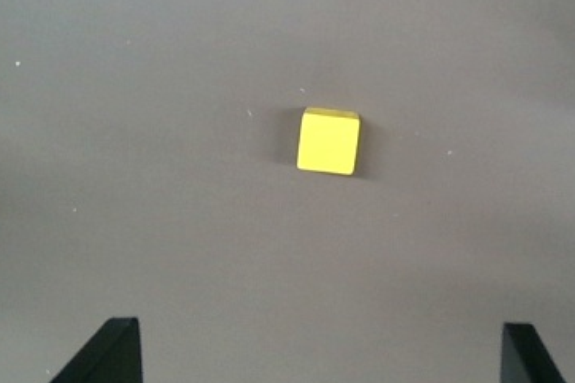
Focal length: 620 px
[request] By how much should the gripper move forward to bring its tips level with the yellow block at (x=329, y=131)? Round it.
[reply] 37 cm or so.
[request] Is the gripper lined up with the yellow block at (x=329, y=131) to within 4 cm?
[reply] yes
